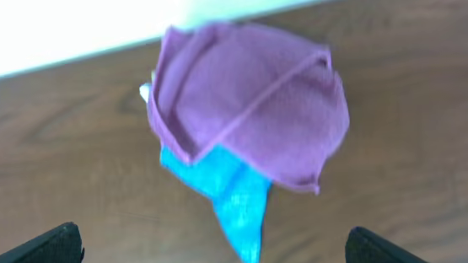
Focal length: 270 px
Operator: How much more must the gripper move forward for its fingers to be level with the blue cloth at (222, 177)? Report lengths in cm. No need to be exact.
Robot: I'd say 16 centimeters.
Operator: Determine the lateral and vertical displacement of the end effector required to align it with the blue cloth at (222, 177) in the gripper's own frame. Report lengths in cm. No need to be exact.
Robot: Go 1 centimeter to the right and 7 centimeters down.
